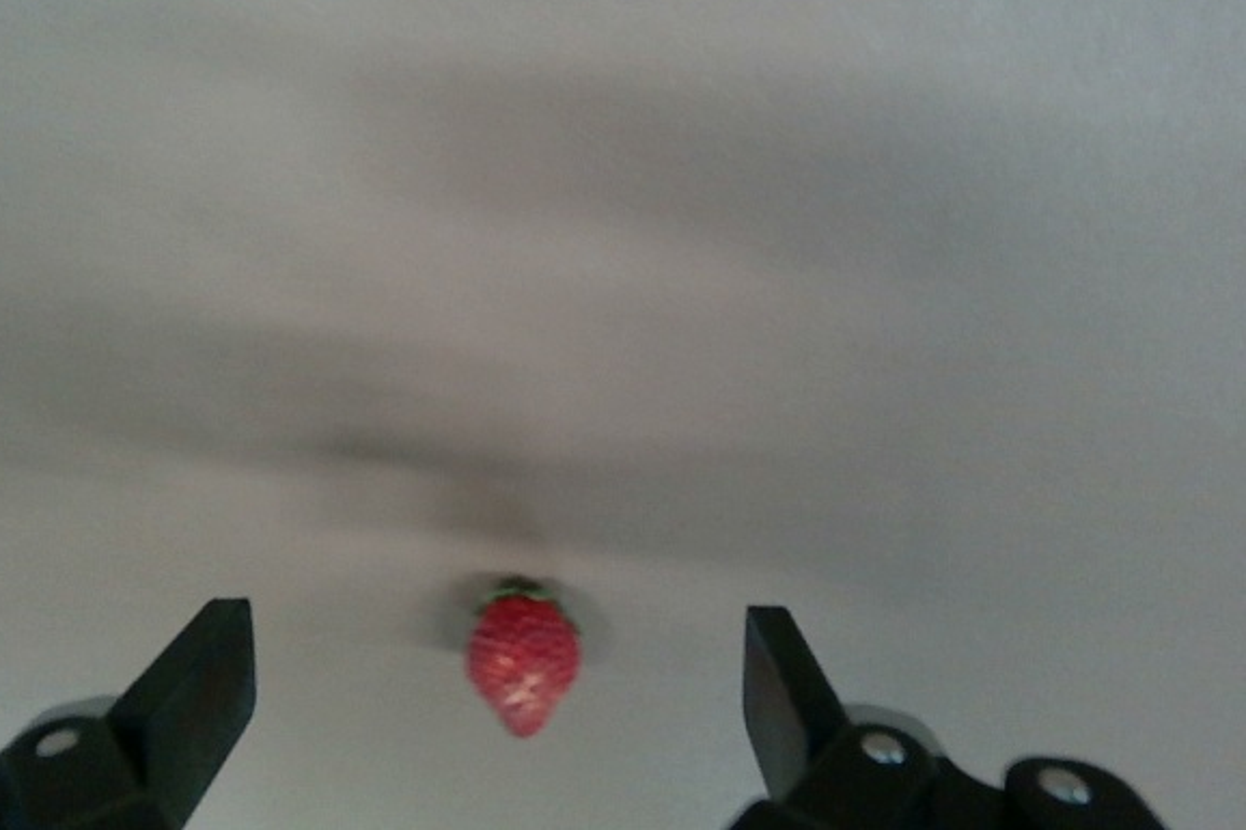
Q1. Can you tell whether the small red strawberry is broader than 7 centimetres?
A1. no

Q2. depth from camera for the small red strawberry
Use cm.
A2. 22.1

